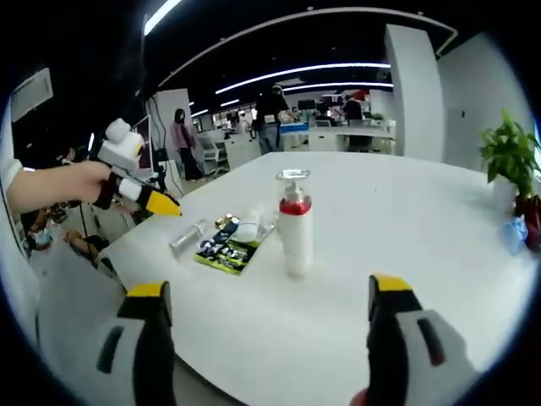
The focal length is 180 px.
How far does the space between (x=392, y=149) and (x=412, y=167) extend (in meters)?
2.30

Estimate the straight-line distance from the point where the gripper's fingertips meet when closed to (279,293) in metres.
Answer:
0.14

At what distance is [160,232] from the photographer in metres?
0.45

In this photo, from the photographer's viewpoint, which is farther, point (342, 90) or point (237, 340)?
point (342, 90)

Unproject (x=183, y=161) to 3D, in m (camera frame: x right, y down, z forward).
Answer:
(-1.730, -0.835, 3.262)

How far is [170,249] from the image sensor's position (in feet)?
1.22

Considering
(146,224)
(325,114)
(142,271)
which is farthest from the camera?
(325,114)

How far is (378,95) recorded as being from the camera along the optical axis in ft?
13.51

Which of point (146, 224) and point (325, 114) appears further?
point (325, 114)

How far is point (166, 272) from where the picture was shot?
0.990 feet

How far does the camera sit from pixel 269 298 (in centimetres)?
23.8

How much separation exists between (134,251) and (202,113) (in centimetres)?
553.4

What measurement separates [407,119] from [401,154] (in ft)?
1.86

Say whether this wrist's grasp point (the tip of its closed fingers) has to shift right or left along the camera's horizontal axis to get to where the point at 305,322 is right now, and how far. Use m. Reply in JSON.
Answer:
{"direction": "right", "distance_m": 0.037}

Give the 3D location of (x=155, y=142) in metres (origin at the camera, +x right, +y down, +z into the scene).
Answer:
(-2.890, -1.527, 3.699)

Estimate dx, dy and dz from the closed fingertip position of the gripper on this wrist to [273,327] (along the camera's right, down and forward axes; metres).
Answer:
(-0.005, 0.110, 0.063)

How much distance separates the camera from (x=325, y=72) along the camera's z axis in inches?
172.19

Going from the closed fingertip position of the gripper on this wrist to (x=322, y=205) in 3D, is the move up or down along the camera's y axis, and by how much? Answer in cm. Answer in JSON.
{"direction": "up", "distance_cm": 4.5}

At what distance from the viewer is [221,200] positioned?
59.1 centimetres

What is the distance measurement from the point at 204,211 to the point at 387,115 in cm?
613.2

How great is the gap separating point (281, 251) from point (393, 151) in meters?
3.02

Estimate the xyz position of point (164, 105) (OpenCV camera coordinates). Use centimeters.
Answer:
(-271.2, -251.6, 352.2)

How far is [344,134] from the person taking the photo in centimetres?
215.2

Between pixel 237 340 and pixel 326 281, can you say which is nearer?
pixel 237 340

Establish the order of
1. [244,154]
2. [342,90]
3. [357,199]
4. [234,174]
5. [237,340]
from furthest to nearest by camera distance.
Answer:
[342,90] → [244,154] → [234,174] → [357,199] → [237,340]

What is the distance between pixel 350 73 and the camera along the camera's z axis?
4.08 metres

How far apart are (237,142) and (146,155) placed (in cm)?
244.8
